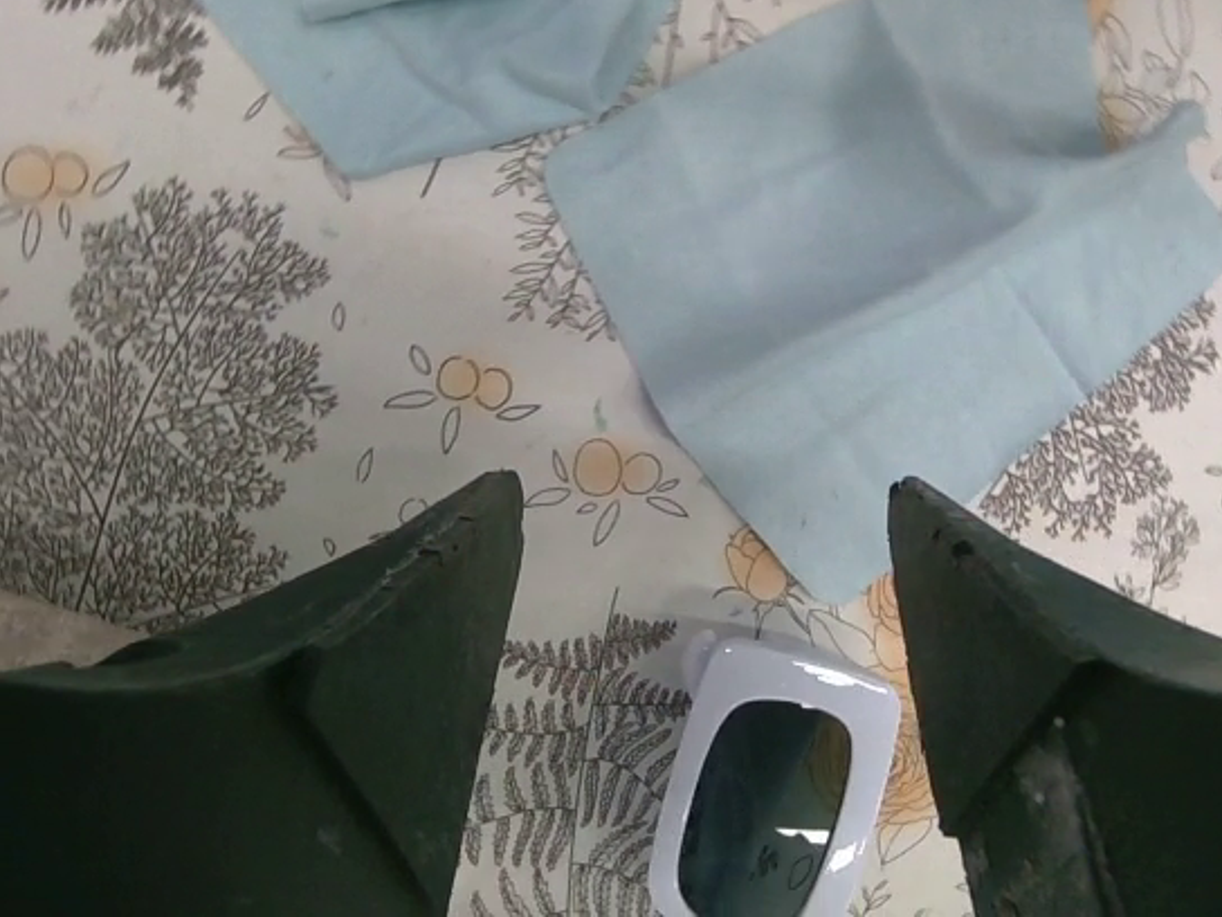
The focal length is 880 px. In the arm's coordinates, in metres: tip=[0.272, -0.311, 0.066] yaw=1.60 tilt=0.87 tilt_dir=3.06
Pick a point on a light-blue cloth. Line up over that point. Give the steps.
Light-blue cloth: at (890, 268)
Spot straight below the gripper: (673, 468)
Offset right in the picture ≈ 0.050 m
Offset up in the picture ≈ 0.047 m
Picture right, in the arm's axes = (cos(yaw), sin(yaw)) = (cos(1.60), sin(1.60)) = (-0.029, 1.000)
Picture up, in the arm's axes = (-sin(yaw), cos(yaw)) = (-1.000, -0.029)
Move = offset right × picture right + offset up × picture up = 0.050 × (-0.029, 1.000) + 0.047 × (-1.000, -0.029) = (-0.048, 0.049) m
Goal = tip + move = (0.272, -0.311) + (-0.048, 0.049) = (0.224, -0.262) m
Length of the move = √((-0.048)² + 0.049²) = 0.069 m
Lined up before moving (within 0.02 m)? 0.069 ≥ 0.02, so no
